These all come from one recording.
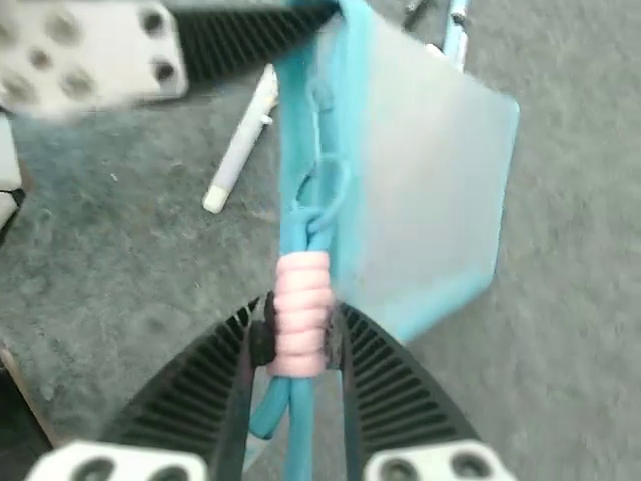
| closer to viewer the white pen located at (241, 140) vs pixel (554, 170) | The white pen located at (241, 140) |
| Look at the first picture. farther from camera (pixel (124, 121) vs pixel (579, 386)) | Pixel (579, 386) |
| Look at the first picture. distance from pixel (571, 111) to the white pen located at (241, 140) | 0.24 meters |
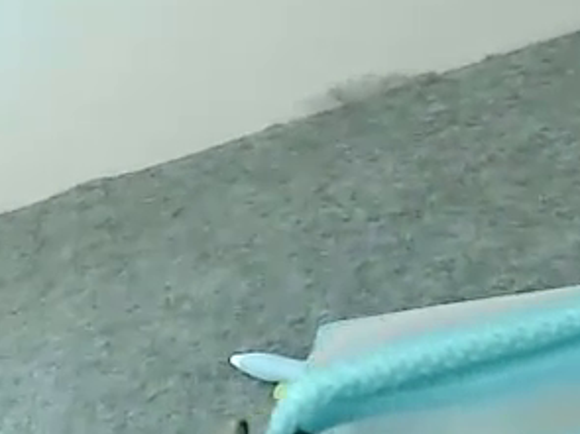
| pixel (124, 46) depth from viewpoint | 0.48 meters |
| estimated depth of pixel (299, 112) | 0.49 meters |
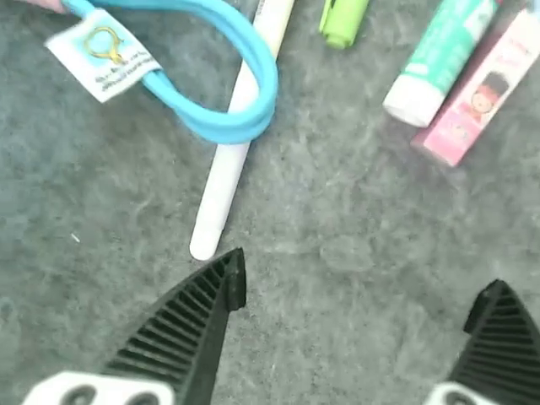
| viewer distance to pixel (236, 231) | 0.17 meters |
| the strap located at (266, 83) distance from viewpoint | 0.14 meters |
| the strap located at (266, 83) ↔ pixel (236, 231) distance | 0.06 meters |
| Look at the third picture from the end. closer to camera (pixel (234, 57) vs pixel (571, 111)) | Pixel (234, 57) |
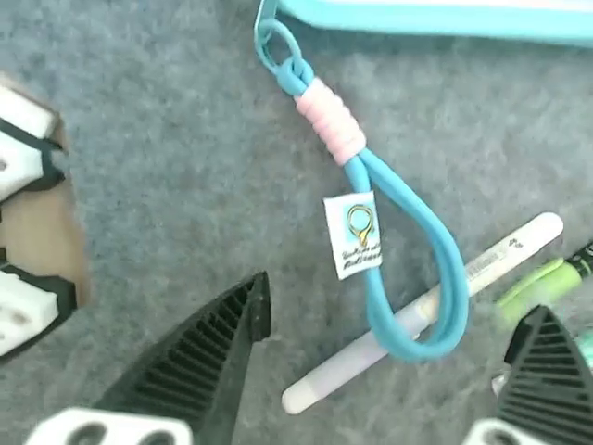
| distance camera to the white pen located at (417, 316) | 0.18 meters |
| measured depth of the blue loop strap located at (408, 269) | 0.18 meters |
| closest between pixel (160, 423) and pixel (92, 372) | Pixel (160, 423) |
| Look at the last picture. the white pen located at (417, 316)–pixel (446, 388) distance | 0.05 meters |
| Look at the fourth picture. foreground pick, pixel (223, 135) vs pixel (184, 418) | Pixel (184, 418) |
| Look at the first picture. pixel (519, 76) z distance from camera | 0.32 meters |
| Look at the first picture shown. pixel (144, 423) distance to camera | 0.08 meters |
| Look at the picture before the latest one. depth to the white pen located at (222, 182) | 0.16 meters |
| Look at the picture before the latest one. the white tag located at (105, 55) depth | 0.13 meters |
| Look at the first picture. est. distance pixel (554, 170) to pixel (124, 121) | 0.29 meters |
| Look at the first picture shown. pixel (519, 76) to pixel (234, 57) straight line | 0.26 meters |
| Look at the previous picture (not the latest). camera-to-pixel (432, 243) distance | 0.17 meters |
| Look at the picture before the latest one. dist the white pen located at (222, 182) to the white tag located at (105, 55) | 0.06 meters |
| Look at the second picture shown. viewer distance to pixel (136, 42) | 0.48 meters |
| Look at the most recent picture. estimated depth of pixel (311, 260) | 0.18 meters |
